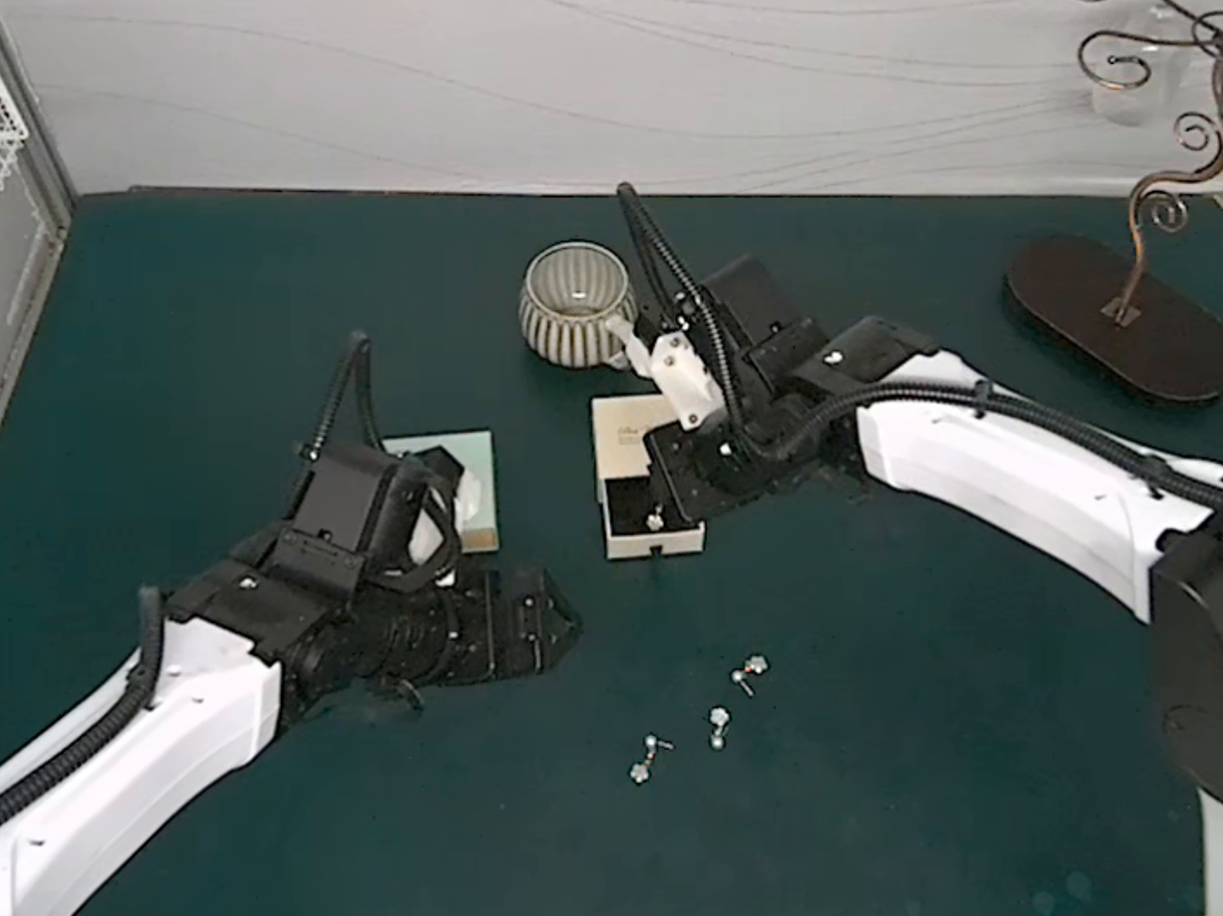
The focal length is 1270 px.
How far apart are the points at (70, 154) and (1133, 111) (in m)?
0.981
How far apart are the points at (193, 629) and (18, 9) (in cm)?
71.6
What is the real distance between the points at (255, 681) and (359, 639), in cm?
8.6
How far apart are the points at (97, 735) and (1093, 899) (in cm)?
64.8
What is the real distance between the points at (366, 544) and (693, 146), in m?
0.637
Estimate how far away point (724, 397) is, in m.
0.738
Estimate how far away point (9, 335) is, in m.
1.182
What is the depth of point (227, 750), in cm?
56.3
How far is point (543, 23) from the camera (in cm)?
116.6
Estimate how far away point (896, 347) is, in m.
0.686
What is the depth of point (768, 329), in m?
0.735
